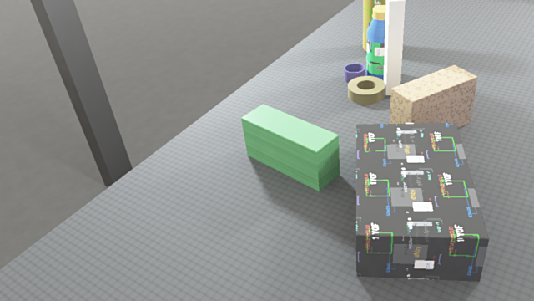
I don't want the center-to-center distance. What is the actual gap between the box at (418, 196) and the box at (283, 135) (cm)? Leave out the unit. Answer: 2.2
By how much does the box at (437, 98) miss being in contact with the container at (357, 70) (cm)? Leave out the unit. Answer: 15.0
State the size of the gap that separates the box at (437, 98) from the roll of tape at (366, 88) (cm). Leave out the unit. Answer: 8.1
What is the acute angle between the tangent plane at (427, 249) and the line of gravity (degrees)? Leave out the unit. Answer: 0
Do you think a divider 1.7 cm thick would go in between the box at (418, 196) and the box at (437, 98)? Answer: yes
